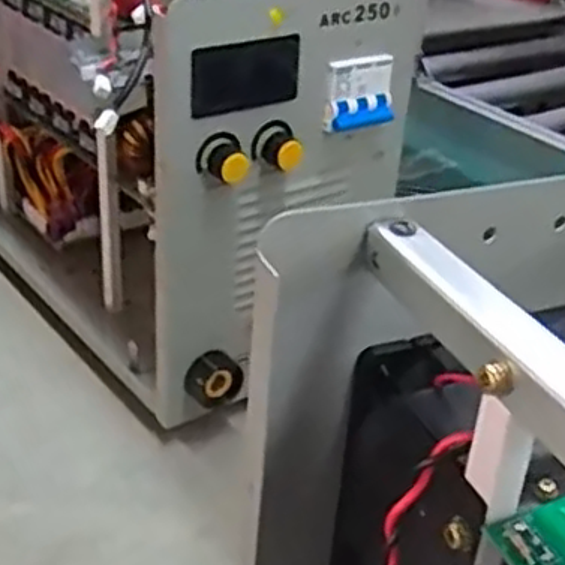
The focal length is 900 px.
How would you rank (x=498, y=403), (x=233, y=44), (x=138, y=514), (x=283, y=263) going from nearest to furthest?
(x=498, y=403), (x=283, y=263), (x=233, y=44), (x=138, y=514)

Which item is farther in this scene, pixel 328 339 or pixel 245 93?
pixel 245 93

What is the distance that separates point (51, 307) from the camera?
759mm

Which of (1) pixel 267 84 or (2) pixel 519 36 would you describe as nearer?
(1) pixel 267 84

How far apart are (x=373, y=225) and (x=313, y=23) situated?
32.0 cm

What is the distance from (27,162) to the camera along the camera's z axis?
840 mm

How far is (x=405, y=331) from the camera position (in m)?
0.306

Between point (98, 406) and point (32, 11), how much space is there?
0.325 meters

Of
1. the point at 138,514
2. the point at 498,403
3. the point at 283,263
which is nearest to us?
the point at 498,403

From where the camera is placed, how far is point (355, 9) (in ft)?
1.899

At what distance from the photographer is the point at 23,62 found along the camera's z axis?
79.9 centimetres

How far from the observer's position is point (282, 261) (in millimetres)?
272

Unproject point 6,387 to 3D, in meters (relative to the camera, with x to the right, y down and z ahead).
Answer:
(-0.211, 0.080, 0.689)

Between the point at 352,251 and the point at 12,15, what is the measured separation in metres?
0.606

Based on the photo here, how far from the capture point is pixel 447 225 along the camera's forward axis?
289 millimetres

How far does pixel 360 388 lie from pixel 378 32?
0.357m

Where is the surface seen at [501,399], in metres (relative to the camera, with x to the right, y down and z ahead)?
(0.054, 0.029, 0.223)

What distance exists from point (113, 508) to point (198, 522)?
59mm

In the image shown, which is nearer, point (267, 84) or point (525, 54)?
point (267, 84)

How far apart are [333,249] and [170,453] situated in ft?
1.324

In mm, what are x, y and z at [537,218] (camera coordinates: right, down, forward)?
(87, -22, 306)

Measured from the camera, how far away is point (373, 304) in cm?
29.4

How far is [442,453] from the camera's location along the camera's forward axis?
253 millimetres
